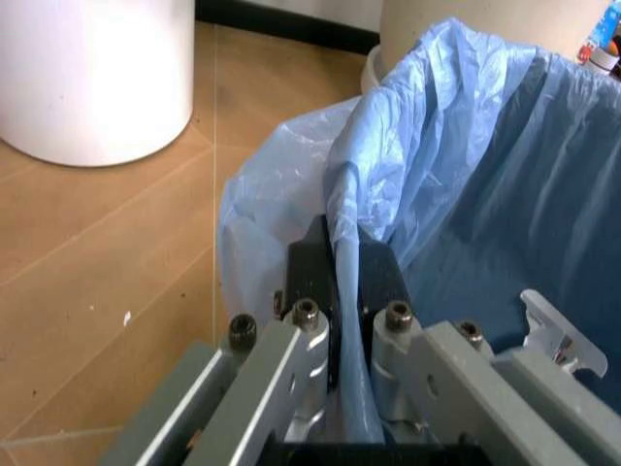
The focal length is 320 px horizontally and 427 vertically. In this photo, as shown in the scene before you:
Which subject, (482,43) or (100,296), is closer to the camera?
(482,43)

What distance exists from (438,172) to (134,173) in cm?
53.7

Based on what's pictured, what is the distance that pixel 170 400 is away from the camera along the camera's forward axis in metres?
0.071

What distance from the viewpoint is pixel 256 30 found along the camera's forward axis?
95.6 cm

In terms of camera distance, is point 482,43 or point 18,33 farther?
point 18,33

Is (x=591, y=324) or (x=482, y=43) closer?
(x=482, y=43)

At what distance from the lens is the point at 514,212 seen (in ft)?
0.665

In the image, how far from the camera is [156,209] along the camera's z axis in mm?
522

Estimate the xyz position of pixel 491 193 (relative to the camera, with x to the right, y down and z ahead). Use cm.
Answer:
(11.8, -1.9, 20.1)

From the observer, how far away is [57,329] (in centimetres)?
38.7

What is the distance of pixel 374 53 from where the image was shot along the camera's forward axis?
0.797 meters

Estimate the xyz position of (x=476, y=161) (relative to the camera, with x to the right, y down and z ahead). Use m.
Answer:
(0.093, -0.030, 0.172)

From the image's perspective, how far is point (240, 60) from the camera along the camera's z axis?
2.780ft

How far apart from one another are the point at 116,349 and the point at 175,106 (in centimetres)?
34.2

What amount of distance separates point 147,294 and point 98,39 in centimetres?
27.3

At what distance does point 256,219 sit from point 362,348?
0.264 feet

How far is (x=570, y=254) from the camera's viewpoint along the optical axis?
0.643 feet

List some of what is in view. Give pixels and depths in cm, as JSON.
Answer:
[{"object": "blue bag", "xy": [466, 175], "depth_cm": 17.5}]
